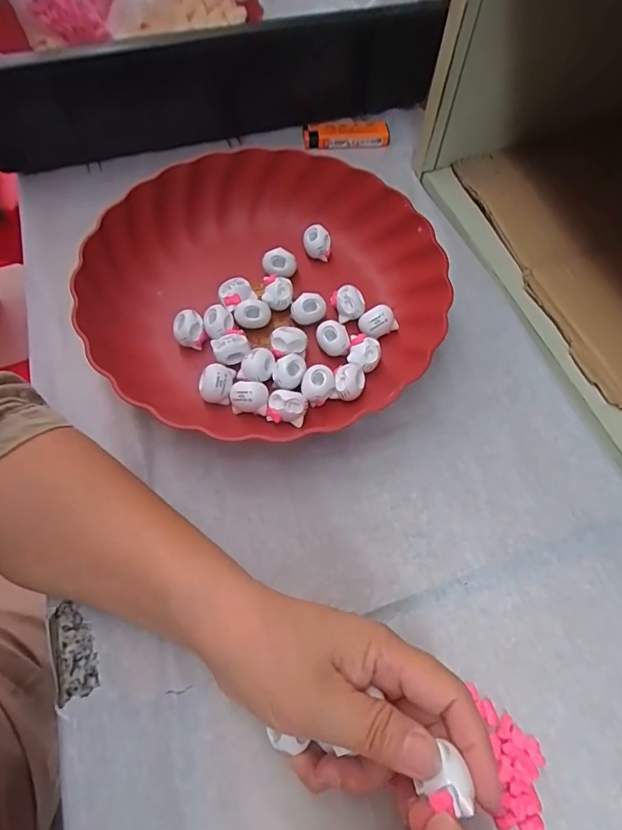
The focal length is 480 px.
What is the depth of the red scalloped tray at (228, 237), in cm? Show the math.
Edge pixels: (69, 288), (453, 288)
Physical size ≈ 27.8 cm
Size in pixels = 453 - 69 = 384 px
Depth = focal length * physical size / size in pixels = 480 * 27.8 / 384 = 34.8 cm
